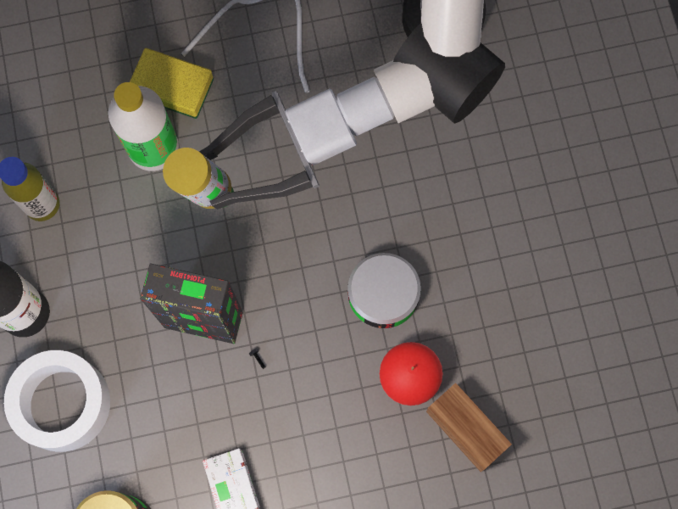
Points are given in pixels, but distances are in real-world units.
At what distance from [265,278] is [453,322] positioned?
0.755ft

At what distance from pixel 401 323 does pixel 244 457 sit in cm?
23.9

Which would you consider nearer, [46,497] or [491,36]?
[46,497]

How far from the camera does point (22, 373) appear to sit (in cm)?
131.8

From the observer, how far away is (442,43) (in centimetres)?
113.9

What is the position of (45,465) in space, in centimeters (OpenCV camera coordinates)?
(-33.8, 24.3, 133.9)

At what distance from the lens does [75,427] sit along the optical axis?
4.271 ft

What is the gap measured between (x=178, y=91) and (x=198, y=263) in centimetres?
21.4

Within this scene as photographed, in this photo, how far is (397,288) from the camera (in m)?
1.350

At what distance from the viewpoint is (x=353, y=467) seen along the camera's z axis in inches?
52.51

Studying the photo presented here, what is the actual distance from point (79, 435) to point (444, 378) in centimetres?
42.2

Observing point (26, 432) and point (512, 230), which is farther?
point (512, 230)

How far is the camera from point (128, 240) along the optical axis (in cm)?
140.6

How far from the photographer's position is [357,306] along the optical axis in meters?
1.346

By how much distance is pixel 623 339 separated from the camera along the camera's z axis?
53.80 inches

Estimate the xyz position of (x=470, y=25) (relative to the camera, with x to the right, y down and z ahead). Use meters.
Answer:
(0.128, -0.222, 1.131)
